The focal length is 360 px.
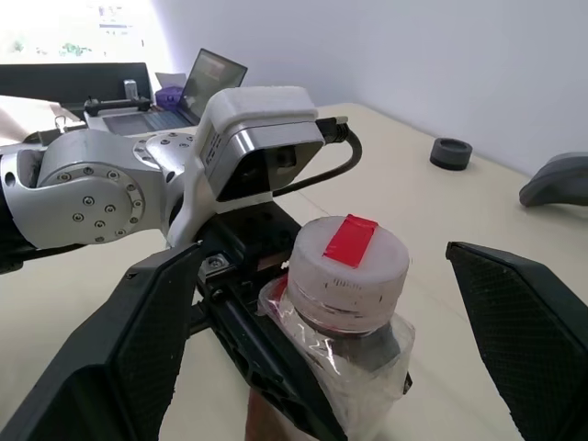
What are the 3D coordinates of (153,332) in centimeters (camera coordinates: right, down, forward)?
(-2.6, 2.2, 7.1)

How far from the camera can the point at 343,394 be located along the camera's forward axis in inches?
4.28

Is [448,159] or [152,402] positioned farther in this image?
[448,159]

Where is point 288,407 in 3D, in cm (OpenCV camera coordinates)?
(0.0, 6.0, 11.6)

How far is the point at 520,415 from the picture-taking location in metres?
0.07

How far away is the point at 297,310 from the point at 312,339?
1.1 cm

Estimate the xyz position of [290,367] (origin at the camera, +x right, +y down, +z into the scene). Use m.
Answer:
(0.000, 0.047, 0.115)

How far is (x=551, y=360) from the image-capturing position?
6.5 centimetres

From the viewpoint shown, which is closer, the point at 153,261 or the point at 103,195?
the point at 153,261

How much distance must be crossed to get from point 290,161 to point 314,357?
0.248 ft

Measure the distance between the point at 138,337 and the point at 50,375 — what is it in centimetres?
1.4

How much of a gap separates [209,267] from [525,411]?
0.13 m

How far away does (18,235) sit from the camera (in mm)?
198

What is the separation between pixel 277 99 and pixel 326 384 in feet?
0.33

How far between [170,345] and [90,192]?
14.5 centimetres

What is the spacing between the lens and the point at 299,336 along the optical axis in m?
0.12

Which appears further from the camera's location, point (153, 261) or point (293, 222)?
point (293, 222)

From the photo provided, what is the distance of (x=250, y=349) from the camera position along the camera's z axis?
13.2 centimetres

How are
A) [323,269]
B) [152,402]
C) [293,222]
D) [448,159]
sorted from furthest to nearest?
1. [448,159]
2. [293,222]
3. [323,269]
4. [152,402]

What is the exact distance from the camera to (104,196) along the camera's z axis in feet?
0.64

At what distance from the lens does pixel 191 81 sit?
118.0 cm

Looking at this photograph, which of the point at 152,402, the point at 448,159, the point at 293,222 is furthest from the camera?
the point at 448,159

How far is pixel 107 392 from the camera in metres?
0.06
